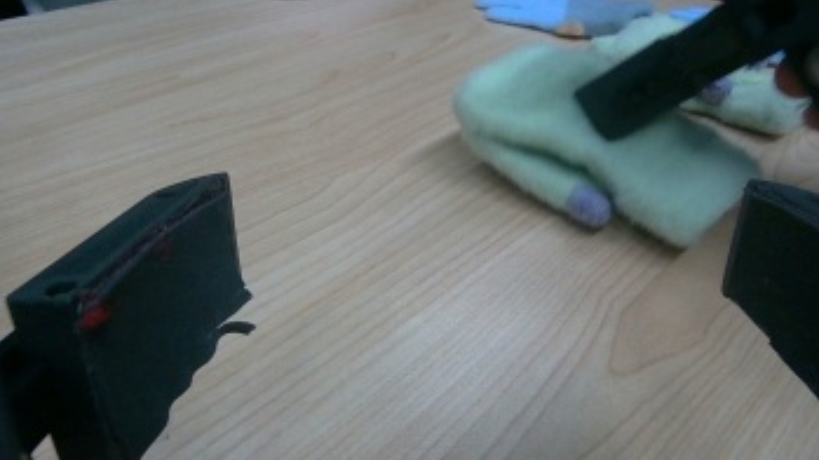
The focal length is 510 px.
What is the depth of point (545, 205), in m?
0.205
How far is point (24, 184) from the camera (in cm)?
21.5
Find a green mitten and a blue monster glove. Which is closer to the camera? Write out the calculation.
Green mitten: pixel (669, 172), depth ~ 18.2 cm
Blue monster glove: pixel (550, 8), depth ~ 37.2 cm
Comparison: 18.2 < 37.2
Closer to the camera: green mitten
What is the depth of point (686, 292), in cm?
16.9
